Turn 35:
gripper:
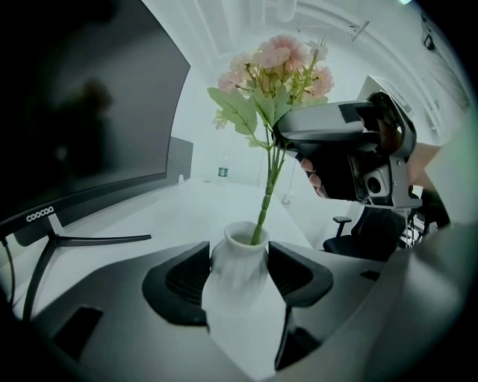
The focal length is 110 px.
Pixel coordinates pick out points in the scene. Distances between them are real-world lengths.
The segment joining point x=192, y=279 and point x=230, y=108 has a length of 142mm.
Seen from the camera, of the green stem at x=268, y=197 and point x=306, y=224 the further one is point x=306, y=224.
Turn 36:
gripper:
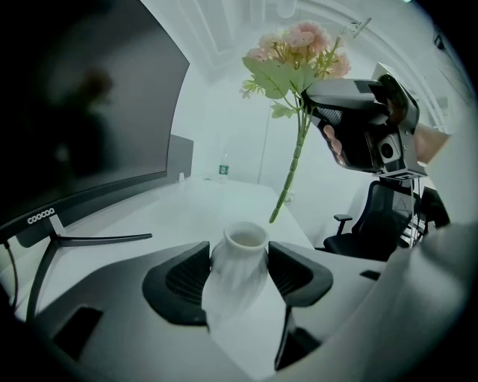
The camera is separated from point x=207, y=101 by 806mm.
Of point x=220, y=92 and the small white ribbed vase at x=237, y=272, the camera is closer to the small white ribbed vase at x=237, y=272.
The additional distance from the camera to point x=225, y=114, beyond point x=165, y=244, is 674mm.
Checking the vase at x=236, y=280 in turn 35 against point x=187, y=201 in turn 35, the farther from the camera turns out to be point x=187, y=201 in turn 35.
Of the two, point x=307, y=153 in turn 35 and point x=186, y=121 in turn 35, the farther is point x=186, y=121 in turn 35.
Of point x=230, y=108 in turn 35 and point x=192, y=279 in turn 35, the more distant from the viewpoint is point x=230, y=108 in turn 35.
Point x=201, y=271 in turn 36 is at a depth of 89mm.
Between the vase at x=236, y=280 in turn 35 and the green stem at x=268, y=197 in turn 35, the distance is 71mm.
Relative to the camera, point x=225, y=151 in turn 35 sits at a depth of 946mm.
